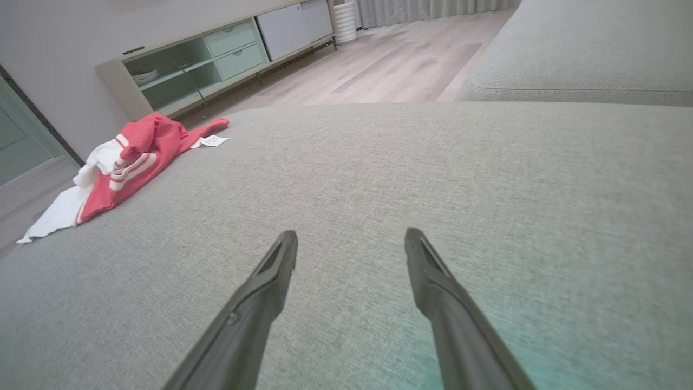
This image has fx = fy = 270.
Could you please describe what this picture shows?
A gripper's two dark fingers reach over a grey fabric surface with a crumpled red-and-white cloth at its left edge, while a low cabinet and a pale wood floor are visible in the background.
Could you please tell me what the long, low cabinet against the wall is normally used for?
Storing and displaying household items
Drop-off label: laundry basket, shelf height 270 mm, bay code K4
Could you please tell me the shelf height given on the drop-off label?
The shelf height on the label is 270 mm.
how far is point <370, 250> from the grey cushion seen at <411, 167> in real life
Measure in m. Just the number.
0.085
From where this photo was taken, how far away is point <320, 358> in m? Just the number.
0.123
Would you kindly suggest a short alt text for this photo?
Robot gripper above a grey sofa
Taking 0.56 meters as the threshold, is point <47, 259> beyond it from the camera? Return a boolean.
false
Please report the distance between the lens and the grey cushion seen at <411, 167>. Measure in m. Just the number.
0.208
